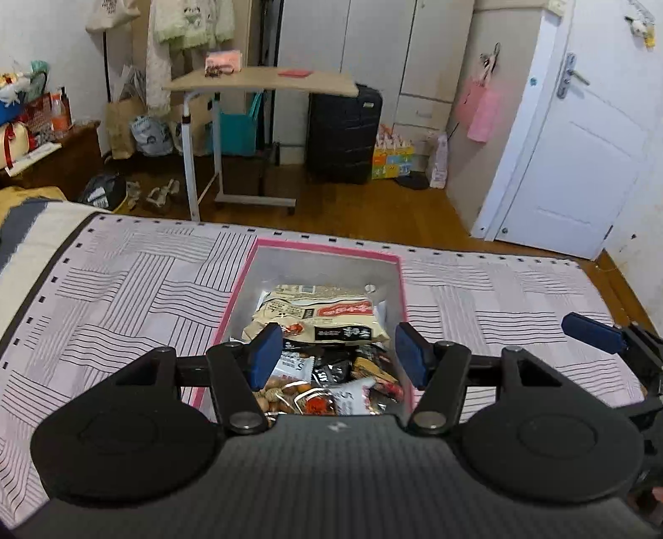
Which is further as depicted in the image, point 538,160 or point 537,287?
point 538,160

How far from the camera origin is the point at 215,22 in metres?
1.075

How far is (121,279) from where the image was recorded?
18.21 inches

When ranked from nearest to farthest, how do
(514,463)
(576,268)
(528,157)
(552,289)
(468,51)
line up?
(514,463) → (552,289) → (576,268) → (528,157) → (468,51)

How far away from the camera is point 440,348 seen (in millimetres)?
99

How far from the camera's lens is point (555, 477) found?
3.6 centimetres

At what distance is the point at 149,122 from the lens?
1250 millimetres

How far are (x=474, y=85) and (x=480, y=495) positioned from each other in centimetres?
167.3

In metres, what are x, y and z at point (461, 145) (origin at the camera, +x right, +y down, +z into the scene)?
(0.724, -0.688, 1.550)

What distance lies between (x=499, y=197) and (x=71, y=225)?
5.302 ft

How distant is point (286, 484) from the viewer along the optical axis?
0.146 feet

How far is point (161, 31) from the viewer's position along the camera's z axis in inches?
32.16

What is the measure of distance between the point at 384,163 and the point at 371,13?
86.7 cm

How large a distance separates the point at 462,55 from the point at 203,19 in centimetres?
139.0

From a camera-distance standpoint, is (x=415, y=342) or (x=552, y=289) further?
(x=552, y=289)

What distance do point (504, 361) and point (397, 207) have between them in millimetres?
1578

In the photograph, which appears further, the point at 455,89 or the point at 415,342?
the point at 455,89

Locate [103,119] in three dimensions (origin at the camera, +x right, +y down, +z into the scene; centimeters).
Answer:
(-126.6, -80.8, 123.9)

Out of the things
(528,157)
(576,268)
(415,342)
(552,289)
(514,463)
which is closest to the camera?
(514,463)

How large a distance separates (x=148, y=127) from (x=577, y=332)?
5.653ft

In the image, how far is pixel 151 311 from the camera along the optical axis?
0.425 metres

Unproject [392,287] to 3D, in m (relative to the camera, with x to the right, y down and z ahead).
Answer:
(0.089, 0.026, 0.453)

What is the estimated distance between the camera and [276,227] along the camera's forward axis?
1.346m
